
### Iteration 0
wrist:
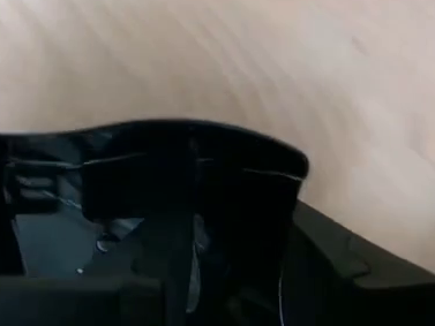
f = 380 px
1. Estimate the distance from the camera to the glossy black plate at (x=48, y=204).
11.0 cm.

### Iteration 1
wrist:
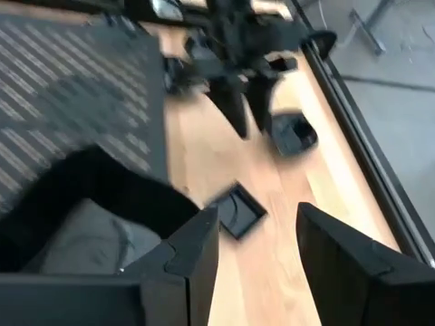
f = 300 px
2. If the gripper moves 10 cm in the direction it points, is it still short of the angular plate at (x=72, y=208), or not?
Nope.
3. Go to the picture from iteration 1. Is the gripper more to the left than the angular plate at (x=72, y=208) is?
Nope.
